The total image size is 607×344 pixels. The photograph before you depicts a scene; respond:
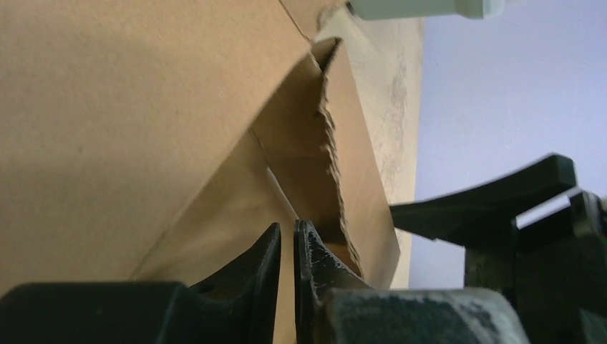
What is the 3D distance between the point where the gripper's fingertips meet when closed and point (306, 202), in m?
0.036

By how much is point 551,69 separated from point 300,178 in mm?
572

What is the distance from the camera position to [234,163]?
0.528 feet

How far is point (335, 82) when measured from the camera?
0.406 ft

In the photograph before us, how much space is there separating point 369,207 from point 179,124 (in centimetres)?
12.0

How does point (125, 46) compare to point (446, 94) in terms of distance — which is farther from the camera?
point (446, 94)

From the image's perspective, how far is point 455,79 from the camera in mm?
591

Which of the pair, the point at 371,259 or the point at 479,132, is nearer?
the point at 371,259

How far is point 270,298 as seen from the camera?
0.324 ft

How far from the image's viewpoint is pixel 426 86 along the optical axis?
617mm

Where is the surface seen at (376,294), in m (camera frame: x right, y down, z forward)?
(0.007, 0.013, 0.033)

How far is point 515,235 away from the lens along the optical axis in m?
0.190

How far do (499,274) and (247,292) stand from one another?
18.2cm

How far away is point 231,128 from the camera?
0.285ft

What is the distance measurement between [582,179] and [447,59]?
1.012ft

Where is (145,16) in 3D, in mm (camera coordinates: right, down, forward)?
(-37, -36, 69)

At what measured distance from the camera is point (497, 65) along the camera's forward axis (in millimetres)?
556

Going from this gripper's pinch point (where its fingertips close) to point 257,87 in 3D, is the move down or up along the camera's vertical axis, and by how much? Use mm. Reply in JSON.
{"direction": "up", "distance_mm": 51}

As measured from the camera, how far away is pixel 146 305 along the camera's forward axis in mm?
32

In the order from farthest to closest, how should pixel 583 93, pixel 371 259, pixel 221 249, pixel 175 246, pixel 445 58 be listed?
pixel 445 58 → pixel 583 93 → pixel 371 259 → pixel 221 249 → pixel 175 246

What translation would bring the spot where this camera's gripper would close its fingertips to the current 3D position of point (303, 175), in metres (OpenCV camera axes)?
(0.005, -0.024, 0.018)

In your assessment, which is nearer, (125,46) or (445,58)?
(125,46)

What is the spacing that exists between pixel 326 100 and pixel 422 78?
1.891 ft

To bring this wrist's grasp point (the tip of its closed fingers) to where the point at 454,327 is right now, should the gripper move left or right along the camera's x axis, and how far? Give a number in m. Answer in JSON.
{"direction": "right", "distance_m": 0.023}

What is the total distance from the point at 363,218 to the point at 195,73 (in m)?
0.114

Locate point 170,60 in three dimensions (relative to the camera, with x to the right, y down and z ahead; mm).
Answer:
(-33, -27, 73)

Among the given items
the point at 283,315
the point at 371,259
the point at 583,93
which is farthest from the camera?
the point at 583,93
